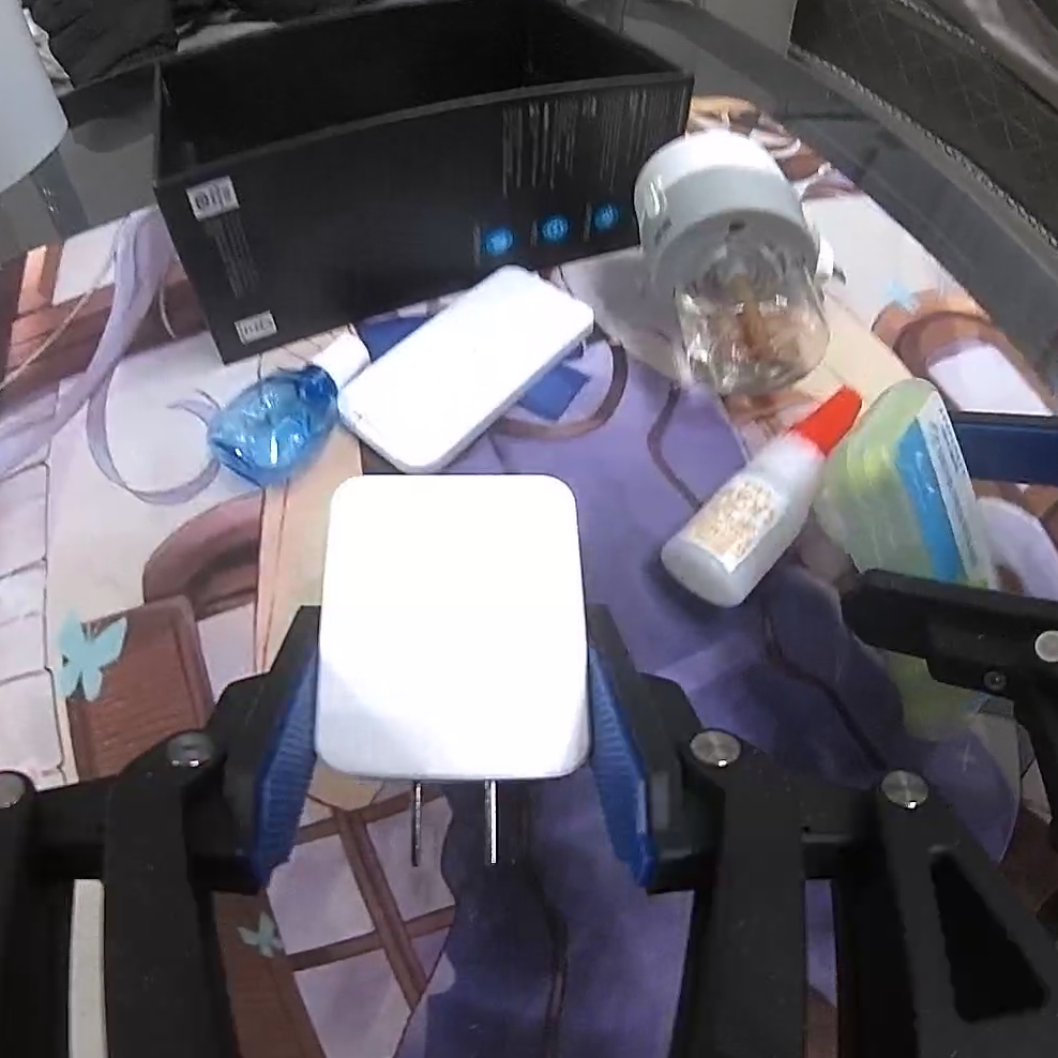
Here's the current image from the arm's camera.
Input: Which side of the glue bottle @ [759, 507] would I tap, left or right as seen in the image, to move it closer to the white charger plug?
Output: right
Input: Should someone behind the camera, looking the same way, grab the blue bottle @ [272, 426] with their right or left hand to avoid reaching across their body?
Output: left
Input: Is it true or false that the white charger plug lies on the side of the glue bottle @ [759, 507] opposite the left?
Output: false
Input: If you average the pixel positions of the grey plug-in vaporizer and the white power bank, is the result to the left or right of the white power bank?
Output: right
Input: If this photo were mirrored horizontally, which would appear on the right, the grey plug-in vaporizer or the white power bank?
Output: the white power bank
